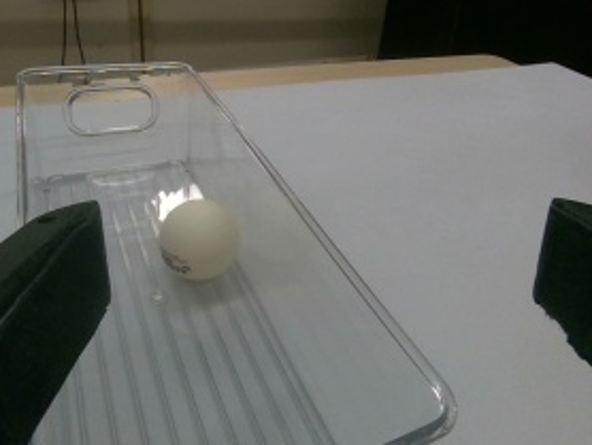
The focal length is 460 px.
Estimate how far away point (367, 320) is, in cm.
14.5
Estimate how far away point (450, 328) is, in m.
0.234
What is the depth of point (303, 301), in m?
0.239
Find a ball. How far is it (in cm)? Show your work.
Location: (199, 239)
Opposite edges: (199, 201), (199, 279)
Size in pixels = 279 − 201 = 78 px
Actual size ≈ 4.0 cm
Depth = focal length × actual size ÷ size in pixels = 460 × 4.0 ÷ 78 = 23.6 cm
